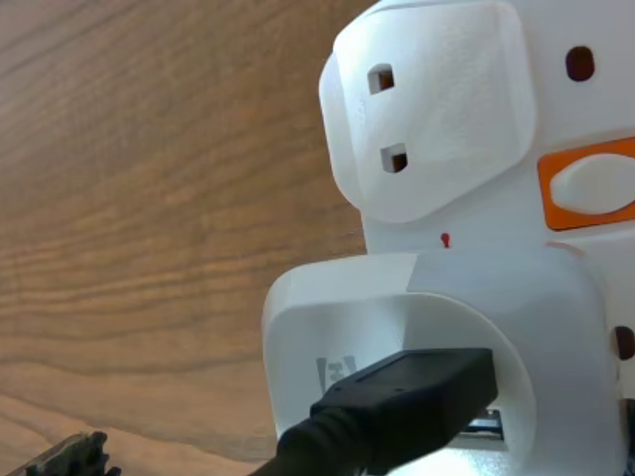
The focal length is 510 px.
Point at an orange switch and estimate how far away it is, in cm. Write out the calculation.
Position in the image: (581, 170)
Endpoints: (595, 144), (607, 223)
Apparent span = sqrt((607 - 595)**2 + (223 - 144)**2) = 80 px
True span ~ 1.5 cm
Distance from the camera = focal length * true span / apparent span = 510 * 1.5 / 80 = 9.6 cm
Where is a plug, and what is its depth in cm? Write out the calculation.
Position in the image: (425, 80)
Endpoints: (326, 124), (533, 88)
Apparent span = sqrt((533 - 326)**2 + (124 - 88)**2) = 210 px
True span ~ 4.6 cm
Distance from the camera = focal length * true span / apparent span = 510 * 4.6 / 210 = 11.2 cm
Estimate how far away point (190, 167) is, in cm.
18.6
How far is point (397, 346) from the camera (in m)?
0.085
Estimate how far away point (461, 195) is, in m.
0.107
